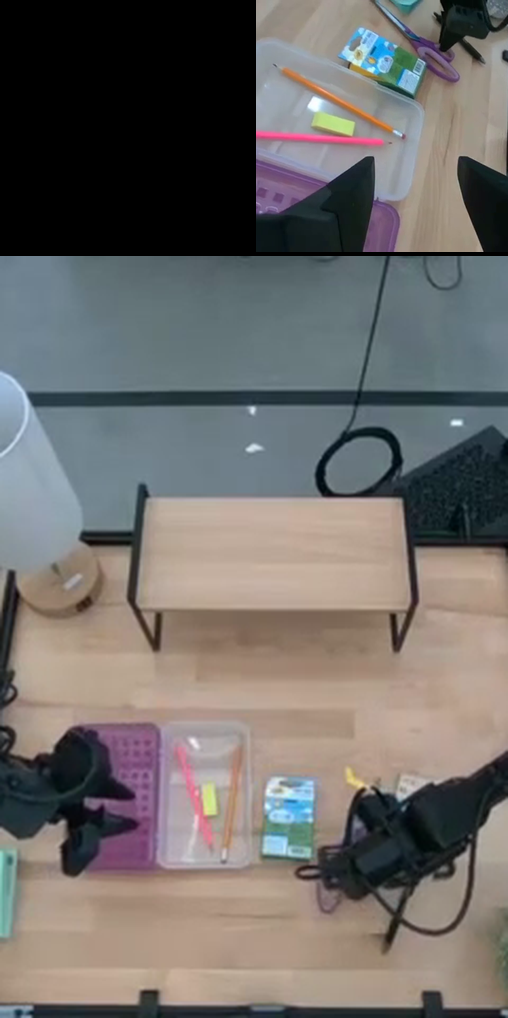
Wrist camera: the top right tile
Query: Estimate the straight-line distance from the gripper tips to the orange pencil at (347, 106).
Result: 203 mm
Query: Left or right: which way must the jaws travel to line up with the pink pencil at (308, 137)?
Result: left
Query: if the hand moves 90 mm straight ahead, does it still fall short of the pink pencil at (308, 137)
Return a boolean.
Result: true
